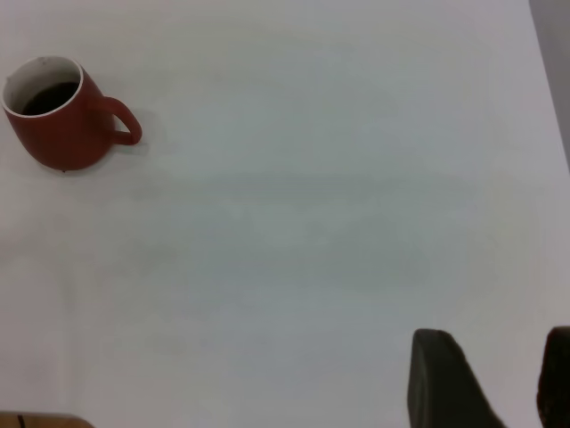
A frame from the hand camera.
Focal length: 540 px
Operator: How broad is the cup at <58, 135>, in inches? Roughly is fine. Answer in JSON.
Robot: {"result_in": 4}
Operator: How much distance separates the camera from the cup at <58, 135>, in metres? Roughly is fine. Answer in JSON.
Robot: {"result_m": 0.51}
